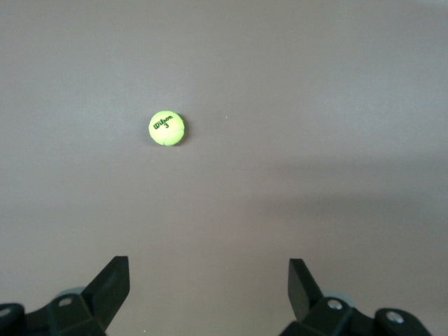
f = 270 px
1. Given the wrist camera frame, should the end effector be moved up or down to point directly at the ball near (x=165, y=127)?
Up
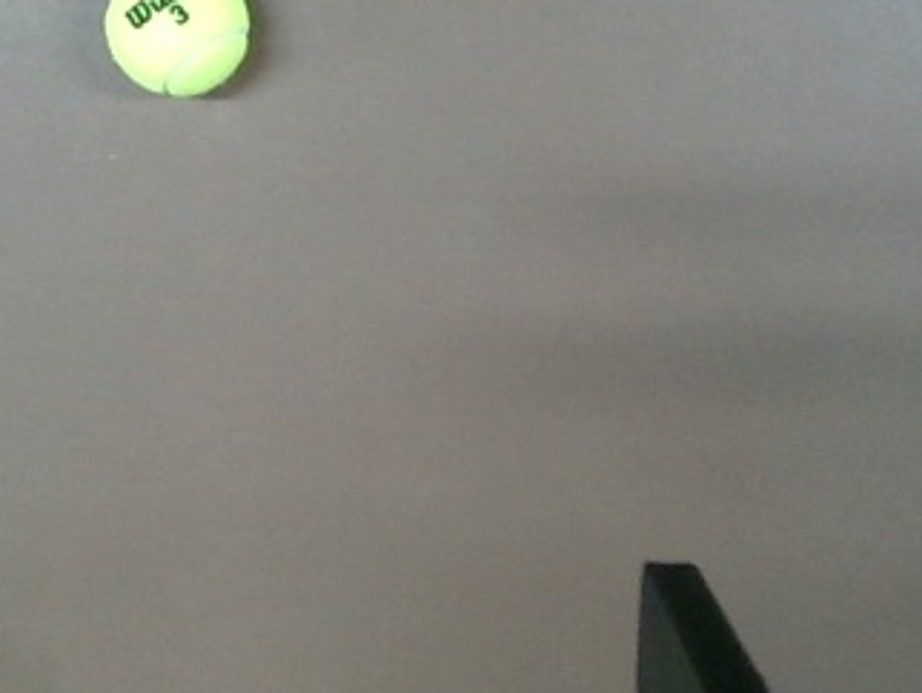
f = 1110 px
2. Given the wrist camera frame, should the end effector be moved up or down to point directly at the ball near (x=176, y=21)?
Up
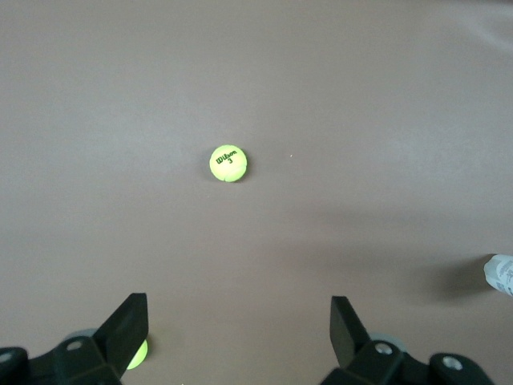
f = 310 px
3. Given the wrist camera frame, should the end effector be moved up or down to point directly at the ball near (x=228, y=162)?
Up
